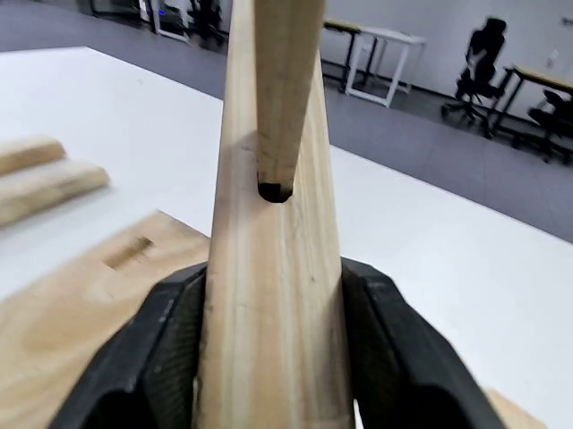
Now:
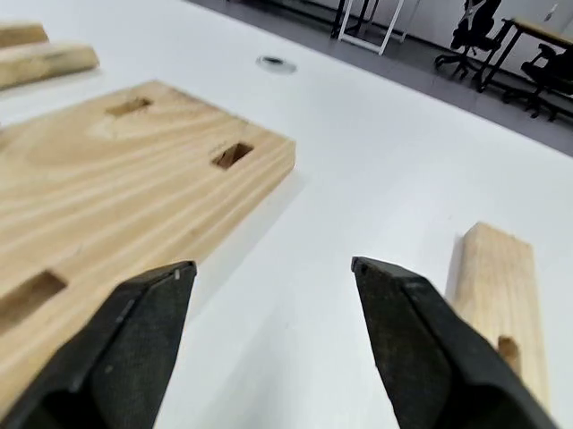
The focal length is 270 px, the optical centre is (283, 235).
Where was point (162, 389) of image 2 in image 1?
on the gripper
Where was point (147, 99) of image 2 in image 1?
[148, 239]
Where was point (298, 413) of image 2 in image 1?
out of view
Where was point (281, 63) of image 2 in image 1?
hidden
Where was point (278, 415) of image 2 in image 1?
out of view
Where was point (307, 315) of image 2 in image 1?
out of view
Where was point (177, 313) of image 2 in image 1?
on the gripper
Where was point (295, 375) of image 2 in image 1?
out of view
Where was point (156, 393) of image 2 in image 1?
on the gripper
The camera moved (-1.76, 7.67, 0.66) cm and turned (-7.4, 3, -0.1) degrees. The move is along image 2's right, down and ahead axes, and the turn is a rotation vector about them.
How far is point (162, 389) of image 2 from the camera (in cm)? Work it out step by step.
In image 1: it moves with the camera, so can't triangulate
Depth by eye ≈ 7.6 cm
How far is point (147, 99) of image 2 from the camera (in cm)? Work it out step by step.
In image 1: (148, 239)
Lens distortion: small
With the camera's turn undone = (148, 239) rotated by (7.4, -3, 0.1) degrees = (129, 203)
Disparity in y = 203 − 99 = 104 px
Pixels from centre = 203 − 235 = -32 px
Depth = (focal length × move down − pixels from centre × move ahead) / disparity = (270 × 7.67 − (-32) × 0.66) / 104 = (2070.9 − (-21.12)) / 104 = 2092.02 / 104 = 20.1 cm
